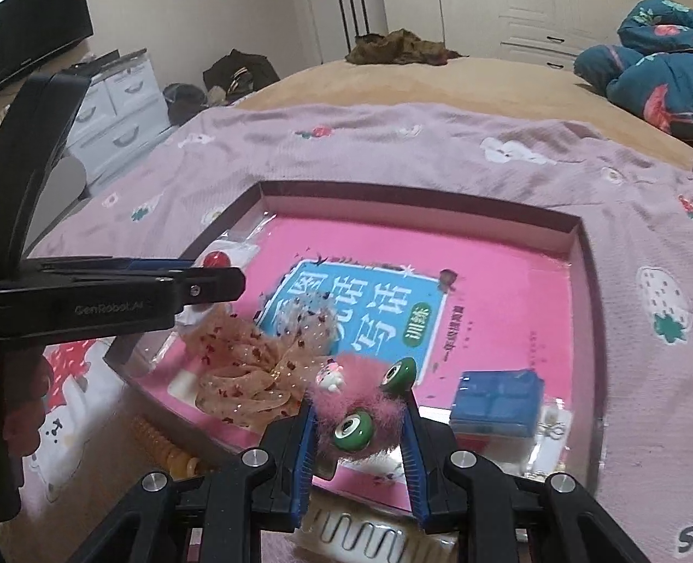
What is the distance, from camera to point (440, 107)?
48.1 centimetres

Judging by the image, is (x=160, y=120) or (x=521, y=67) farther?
(x=160, y=120)

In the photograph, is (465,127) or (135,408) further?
(465,127)

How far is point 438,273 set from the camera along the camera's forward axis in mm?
246

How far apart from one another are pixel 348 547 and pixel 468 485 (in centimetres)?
7.8

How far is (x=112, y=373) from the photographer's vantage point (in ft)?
0.75

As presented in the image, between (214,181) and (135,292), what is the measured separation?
36.5 centimetres

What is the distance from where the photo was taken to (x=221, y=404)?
16.0cm

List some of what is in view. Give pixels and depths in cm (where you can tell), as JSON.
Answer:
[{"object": "small blue box", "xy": [498, 404], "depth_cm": 13.6}, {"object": "gauzy beige scrunchie", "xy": [252, 362], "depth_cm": 18.1}, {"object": "fuzzy pink hair tie", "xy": [361, 395]}, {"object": "wavy clip", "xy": [366, 539], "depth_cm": 10.6}]

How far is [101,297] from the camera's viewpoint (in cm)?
9.1

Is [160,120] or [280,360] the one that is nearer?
[280,360]

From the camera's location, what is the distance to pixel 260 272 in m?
0.28

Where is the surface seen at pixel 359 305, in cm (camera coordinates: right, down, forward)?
(0.9, 1.7, 23.3)

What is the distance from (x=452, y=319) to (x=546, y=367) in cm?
7.0

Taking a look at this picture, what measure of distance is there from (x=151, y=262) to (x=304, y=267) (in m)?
0.13

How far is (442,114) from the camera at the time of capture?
463 millimetres

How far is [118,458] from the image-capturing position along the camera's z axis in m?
0.17

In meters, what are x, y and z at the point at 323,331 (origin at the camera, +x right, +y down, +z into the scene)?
(-0.014, 0.030, 0.201)
